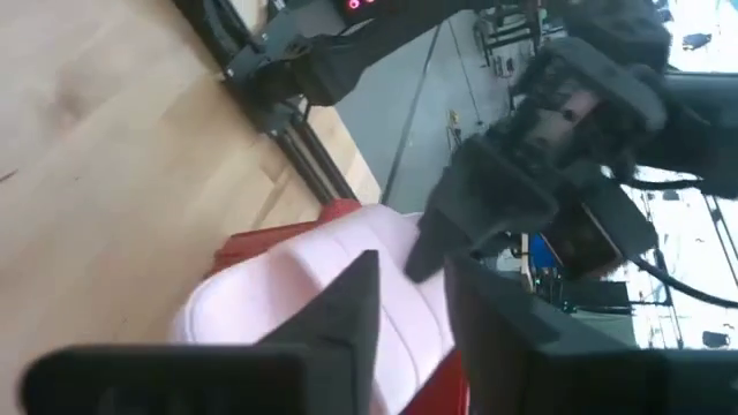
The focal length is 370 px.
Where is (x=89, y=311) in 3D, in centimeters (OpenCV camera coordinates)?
(-27.5, 10.4, 36.6)

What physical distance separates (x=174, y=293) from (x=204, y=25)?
0.346m

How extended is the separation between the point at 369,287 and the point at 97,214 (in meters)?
0.406

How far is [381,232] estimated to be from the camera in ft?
0.672

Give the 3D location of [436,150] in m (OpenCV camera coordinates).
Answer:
(0.689, -0.565, 3.835)

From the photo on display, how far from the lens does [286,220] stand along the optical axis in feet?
2.031

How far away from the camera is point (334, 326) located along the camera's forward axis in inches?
2.48

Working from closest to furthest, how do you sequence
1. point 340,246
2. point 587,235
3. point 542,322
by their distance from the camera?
point 542,322 → point 340,246 → point 587,235

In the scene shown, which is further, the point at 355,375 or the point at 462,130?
the point at 462,130

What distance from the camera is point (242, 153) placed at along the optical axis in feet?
1.805

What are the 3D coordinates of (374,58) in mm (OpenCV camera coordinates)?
(7, -197, 500)

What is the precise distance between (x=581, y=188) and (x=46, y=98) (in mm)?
458

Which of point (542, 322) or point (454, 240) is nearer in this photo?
point (542, 322)

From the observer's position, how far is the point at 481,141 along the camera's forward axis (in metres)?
0.210

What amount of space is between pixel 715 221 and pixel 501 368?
14.454 ft

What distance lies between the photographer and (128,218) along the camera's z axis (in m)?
0.404

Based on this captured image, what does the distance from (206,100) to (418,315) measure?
1.446ft

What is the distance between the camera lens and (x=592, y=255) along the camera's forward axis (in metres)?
0.228

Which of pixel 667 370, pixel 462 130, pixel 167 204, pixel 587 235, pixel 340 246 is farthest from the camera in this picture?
pixel 462 130

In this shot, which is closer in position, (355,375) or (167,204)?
(355,375)

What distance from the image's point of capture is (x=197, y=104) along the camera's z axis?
49.0cm

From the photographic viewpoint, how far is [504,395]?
0.066 meters

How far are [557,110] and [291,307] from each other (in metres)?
0.157
